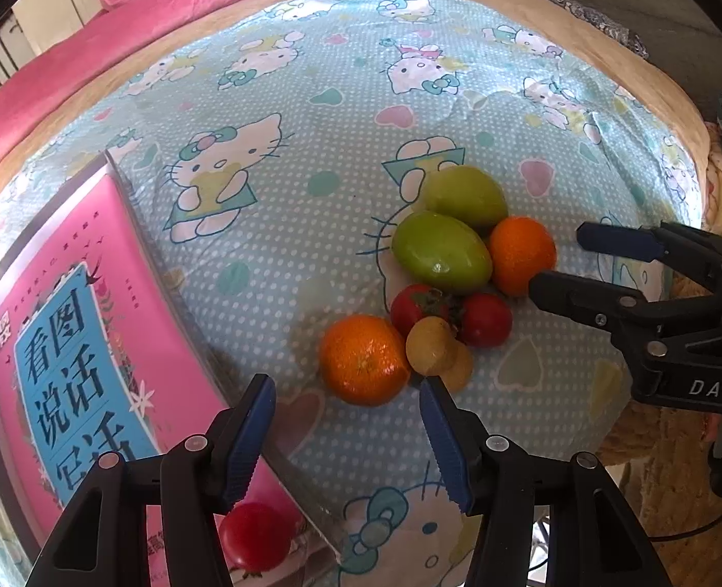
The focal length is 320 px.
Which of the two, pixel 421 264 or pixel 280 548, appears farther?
pixel 421 264

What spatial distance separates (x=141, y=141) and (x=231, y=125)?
9.8 cm

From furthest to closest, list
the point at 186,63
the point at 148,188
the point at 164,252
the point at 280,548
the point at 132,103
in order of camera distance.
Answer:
the point at 186,63, the point at 132,103, the point at 148,188, the point at 164,252, the point at 280,548

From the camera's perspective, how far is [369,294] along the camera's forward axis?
16.8cm

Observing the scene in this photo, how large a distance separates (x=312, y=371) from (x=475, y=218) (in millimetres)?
120

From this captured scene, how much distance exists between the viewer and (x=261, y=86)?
0.242 meters

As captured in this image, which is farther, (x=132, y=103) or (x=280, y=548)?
(x=132, y=103)

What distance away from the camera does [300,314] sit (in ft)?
0.528

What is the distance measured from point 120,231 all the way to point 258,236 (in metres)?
0.107

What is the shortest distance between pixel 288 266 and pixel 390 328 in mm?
69

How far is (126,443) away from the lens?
0.122 meters

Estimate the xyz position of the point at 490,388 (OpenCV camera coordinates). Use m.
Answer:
(0.067, 0.048, 0.148)

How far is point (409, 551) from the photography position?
116 mm

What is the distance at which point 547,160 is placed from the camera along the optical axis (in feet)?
0.657

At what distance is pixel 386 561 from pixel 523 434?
94 millimetres

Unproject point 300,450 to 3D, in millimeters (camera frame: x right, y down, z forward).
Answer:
(-29, 75, 137)

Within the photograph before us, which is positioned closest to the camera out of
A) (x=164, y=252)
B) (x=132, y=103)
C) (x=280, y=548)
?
(x=280, y=548)

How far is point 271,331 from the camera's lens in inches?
6.15

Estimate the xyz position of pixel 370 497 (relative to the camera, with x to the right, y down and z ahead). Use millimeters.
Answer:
(5, 96, 127)

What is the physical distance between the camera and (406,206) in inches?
7.51

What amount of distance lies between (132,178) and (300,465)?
248 millimetres

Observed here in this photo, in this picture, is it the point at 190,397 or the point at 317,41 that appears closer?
the point at 190,397

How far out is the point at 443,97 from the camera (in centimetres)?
23.3
